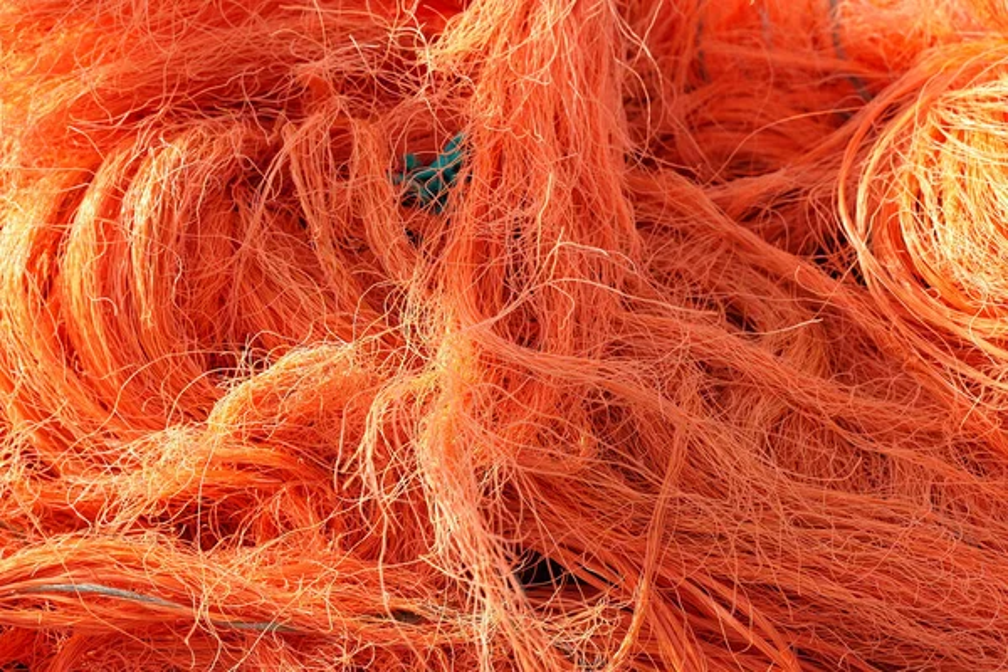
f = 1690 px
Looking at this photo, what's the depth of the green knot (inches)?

about 41.9 inches

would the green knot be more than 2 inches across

no

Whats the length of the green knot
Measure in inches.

about 2.2 inches

